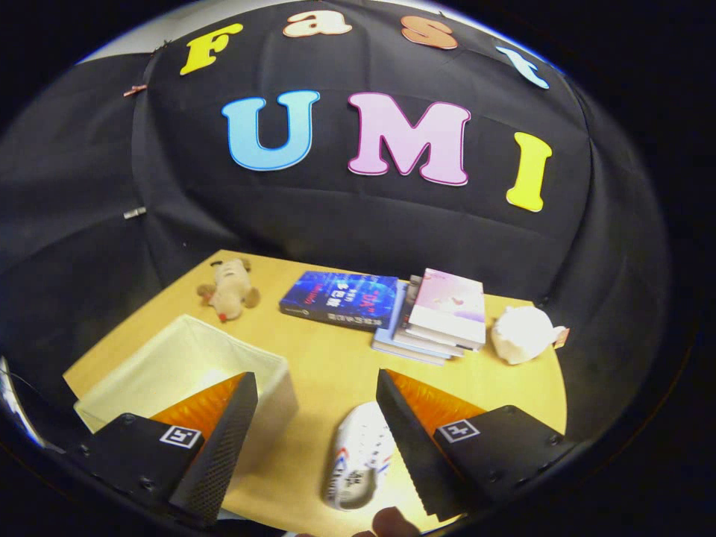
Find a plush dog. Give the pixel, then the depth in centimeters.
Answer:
(229, 289), 53.6 centimeters

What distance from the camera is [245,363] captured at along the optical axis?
273 millimetres

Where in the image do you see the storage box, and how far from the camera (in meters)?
(184, 365), 0.288 meters

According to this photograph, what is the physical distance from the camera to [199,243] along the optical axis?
0.89 m

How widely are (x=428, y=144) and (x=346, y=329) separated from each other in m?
0.62

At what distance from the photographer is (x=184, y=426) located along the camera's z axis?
59 millimetres

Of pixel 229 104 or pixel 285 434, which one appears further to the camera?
pixel 229 104

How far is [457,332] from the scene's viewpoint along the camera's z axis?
16.21 inches

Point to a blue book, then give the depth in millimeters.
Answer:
[339,298], 539 millimeters

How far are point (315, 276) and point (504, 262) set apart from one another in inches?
25.94

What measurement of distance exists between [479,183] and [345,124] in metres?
0.45

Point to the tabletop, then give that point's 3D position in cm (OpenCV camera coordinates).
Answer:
(326, 358), at (-5.7, 20.0, 44.4)

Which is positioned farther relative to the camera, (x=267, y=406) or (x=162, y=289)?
(x=162, y=289)

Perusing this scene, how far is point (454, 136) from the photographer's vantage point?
585mm

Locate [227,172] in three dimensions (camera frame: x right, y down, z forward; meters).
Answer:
(-0.436, -0.395, 0.706)

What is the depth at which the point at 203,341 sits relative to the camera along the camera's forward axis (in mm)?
287

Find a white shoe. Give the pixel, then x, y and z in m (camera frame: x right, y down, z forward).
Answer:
(359, 455), at (0.018, 0.286, 0.237)

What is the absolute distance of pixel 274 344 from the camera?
0.46 m

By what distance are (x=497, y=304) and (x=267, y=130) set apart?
93.0cm

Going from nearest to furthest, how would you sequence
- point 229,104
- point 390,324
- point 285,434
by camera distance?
point 285,434 < point 390,324 < point 229,104

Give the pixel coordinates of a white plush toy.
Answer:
(523, 333)

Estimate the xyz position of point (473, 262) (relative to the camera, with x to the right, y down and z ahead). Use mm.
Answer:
(401, -28, 782)

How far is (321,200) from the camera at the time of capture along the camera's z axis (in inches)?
28.98
